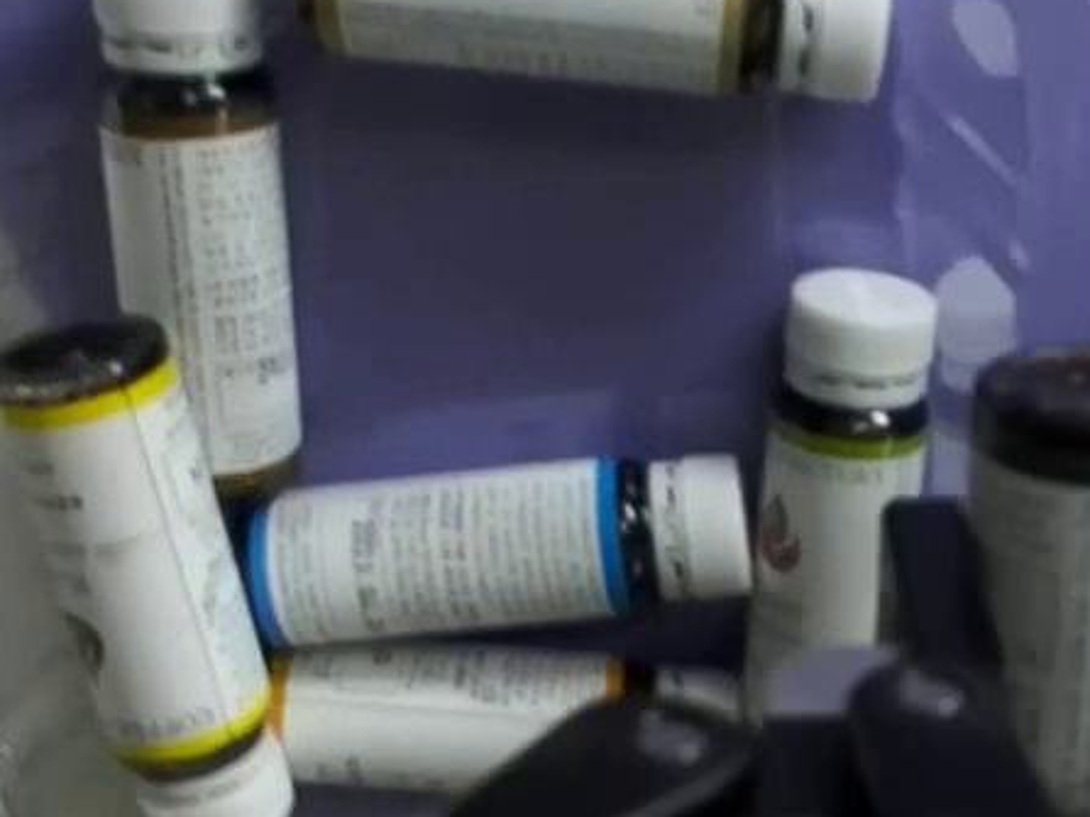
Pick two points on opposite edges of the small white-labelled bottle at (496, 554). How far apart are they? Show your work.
Actual size ~ 2.4 cm
Endpoints: (488, 471), (504, 626)
Apparent size = sqrt((504 - 488)**2 + (626 - 471)**2) = 156 px
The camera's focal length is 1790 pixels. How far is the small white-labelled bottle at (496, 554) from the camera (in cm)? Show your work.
Distance = focal length * actual size / apparent size = 1790 * 2.4 / 156 = 27.5 cm
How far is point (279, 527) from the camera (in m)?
0.269
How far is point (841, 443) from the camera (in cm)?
26.5
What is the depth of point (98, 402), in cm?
23.4
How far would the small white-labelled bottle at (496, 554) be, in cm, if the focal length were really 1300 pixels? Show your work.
Distance = focal length * actual size / apparent size = 1300 * 2.4 / 156 = 20.0 cm
